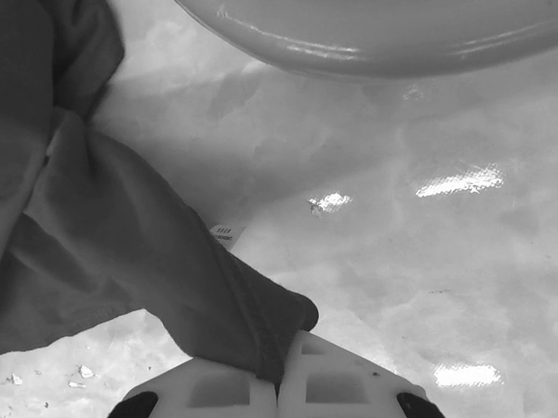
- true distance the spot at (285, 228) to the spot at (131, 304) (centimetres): 8.7
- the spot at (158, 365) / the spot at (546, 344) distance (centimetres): 17.2
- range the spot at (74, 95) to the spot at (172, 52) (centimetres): 5.2
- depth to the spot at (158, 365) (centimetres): 18.9
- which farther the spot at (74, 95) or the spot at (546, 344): spot at (74, 95)
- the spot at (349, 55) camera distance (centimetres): 6.8
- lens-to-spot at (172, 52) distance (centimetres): 17.8
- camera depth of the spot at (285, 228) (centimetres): 17.0
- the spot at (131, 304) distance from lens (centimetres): 18.7
